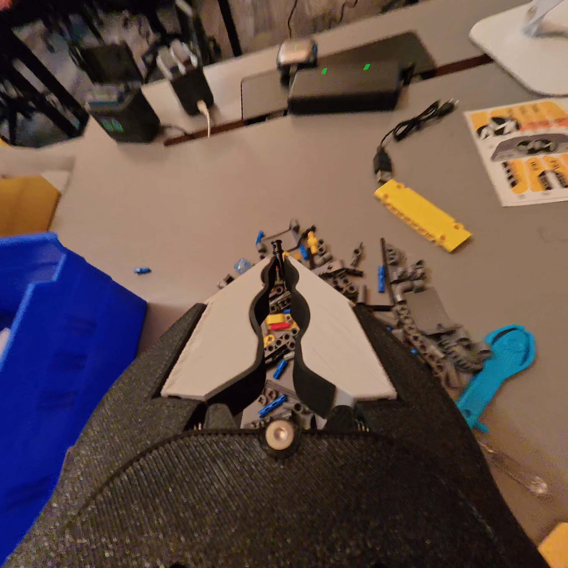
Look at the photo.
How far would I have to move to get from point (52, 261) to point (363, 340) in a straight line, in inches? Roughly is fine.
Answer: Roughly 9 in
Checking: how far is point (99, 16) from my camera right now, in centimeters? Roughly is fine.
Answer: Roughly 272 cm
